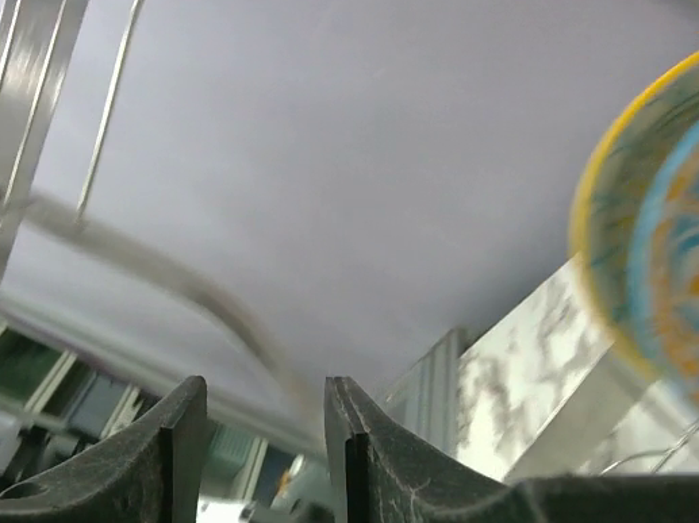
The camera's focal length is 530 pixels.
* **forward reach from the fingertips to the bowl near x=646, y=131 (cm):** 7.4
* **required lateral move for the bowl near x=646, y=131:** right
